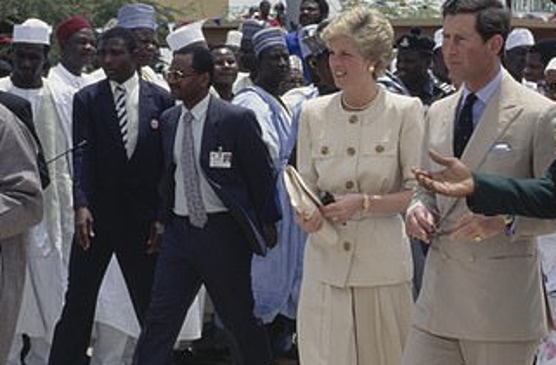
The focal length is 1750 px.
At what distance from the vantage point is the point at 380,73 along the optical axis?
293 inches

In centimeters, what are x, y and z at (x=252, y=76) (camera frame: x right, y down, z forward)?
(-18, -72, 1192)

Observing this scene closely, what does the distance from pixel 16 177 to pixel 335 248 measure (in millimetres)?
1843

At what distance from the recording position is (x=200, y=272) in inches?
363

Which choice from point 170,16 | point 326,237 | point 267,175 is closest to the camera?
point 326,237

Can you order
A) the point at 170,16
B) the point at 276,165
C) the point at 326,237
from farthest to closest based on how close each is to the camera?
the point at 170,16
the point at 276,165
the point at 326,237

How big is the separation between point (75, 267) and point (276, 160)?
172 cm

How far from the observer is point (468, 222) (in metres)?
6.24

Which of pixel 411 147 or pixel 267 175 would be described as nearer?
pixel 411 147

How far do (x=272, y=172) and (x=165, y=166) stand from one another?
60 centimetres

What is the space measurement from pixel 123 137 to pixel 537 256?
399 centimetres

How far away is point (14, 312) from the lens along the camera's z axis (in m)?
5.97

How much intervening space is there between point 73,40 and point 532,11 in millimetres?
9739

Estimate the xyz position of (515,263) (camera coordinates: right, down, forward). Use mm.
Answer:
(875, 300, 6416)

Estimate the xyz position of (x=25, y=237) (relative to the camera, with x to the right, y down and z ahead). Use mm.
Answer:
(-874, 192, 6078)

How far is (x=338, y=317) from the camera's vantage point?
7270mm

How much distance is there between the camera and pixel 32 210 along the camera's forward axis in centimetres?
587

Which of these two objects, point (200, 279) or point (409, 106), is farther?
point (200, 279)

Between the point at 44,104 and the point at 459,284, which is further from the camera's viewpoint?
the point at 44,104

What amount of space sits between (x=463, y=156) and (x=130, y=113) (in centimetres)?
389

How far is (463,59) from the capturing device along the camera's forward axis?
21.4 feet

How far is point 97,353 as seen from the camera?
1091cm

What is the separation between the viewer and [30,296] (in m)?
10.5
